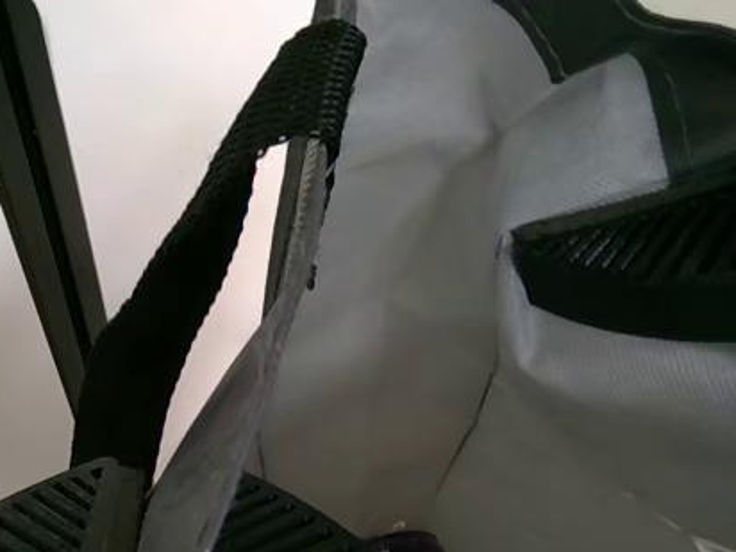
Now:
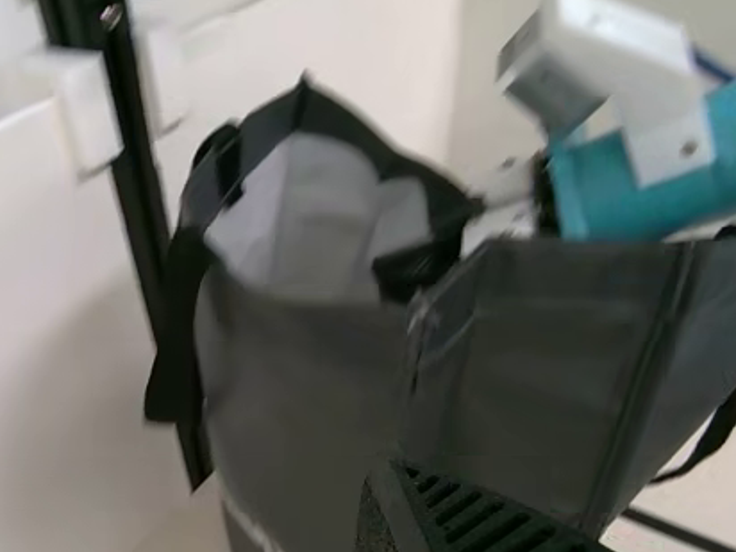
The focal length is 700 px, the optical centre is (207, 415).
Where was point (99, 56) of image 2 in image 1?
out of view
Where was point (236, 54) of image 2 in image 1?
out of view
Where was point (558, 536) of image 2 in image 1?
on the gripper
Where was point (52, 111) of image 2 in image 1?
out of view
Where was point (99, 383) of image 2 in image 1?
out of view
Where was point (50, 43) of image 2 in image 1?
out of view
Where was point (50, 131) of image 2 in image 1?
out of view
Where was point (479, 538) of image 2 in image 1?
on the gripper
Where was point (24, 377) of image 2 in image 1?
out of view
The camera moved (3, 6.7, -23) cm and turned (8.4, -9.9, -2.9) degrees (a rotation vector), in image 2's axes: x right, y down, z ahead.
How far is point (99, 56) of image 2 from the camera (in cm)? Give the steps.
Match in image 1: out of view, so can't triangulate
Estimated depth ≈ 41.7 cm
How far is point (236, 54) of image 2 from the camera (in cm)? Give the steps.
Match in image 1: out of view, so can't triangulate
Estimated depth ≈ 50.5 cm
